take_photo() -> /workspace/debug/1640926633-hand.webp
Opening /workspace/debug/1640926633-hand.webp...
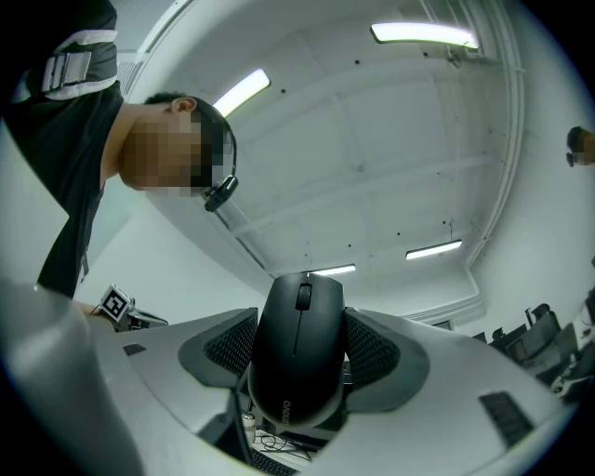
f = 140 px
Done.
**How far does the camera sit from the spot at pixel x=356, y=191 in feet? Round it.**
around 7 ft

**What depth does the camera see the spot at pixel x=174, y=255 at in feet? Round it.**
around 6 ft

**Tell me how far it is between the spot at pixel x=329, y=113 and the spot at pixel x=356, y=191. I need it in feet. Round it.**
around 4 ft

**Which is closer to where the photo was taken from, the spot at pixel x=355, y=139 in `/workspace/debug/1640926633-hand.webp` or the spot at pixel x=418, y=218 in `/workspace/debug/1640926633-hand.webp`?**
the spot at pixel x=355, y=139 in `/workspace/debug/1640926633-hand.webp`

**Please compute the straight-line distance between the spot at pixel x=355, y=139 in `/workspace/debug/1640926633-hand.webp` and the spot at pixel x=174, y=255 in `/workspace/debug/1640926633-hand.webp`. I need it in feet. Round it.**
around 11 ft

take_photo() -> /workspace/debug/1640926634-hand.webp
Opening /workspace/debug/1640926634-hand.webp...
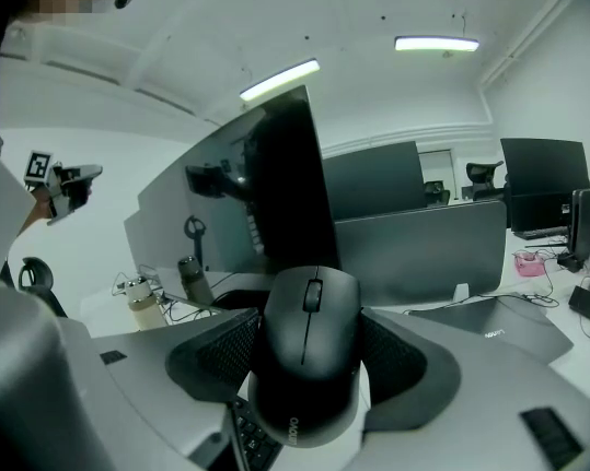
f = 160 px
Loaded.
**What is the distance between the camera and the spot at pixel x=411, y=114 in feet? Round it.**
around 7 ft

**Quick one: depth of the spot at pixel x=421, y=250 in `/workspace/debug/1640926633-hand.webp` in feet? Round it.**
around 7 ft

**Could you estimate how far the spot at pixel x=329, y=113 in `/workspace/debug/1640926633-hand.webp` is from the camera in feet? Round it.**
around 5 ft

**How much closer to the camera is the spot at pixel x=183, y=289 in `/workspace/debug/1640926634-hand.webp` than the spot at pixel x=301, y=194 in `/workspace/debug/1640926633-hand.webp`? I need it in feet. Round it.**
7 ft

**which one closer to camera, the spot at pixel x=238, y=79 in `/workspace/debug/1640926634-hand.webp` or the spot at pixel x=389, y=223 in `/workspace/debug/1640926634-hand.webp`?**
the spot at pixel x=389, y=223 in `/workspace/debug/1640926634-hand.webp`

